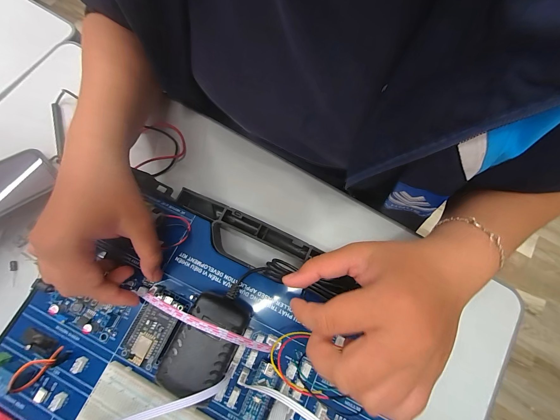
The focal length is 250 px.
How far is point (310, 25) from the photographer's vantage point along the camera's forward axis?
156 millimetres

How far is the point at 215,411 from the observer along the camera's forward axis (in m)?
0.210

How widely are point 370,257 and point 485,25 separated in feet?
0.447

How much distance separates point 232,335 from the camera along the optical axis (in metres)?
0.170

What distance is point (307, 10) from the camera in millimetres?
151

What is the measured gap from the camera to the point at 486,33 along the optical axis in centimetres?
11.0

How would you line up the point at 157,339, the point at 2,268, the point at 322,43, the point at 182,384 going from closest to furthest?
the point at 322,43 < the point at 182,384 < the point at 157,339 < the point at 2,268

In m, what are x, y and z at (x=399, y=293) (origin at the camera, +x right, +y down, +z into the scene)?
(0.068, 0.047, 0.139)

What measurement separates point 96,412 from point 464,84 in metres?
0.347

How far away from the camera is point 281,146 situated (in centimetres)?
25.8

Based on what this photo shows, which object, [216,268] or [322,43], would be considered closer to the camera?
[322,43]

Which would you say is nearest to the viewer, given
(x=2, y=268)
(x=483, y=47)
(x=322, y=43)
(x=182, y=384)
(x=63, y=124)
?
(x=483, y=47)

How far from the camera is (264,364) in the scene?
210mm

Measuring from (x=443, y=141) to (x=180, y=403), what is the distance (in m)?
0.252

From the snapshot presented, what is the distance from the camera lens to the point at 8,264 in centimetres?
27.7

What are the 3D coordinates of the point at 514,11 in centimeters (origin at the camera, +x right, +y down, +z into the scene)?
(9.6, -8.2, 10.1)

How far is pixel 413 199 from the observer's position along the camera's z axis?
227 mm

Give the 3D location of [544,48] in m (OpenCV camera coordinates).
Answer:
(0.112, -0.068, 0.104)

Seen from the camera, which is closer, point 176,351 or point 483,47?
point 483,47

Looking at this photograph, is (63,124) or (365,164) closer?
(365,164)

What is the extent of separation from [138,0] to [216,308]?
244 millimetres

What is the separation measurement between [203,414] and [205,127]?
30.8 cm

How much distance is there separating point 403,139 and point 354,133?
0.039 m
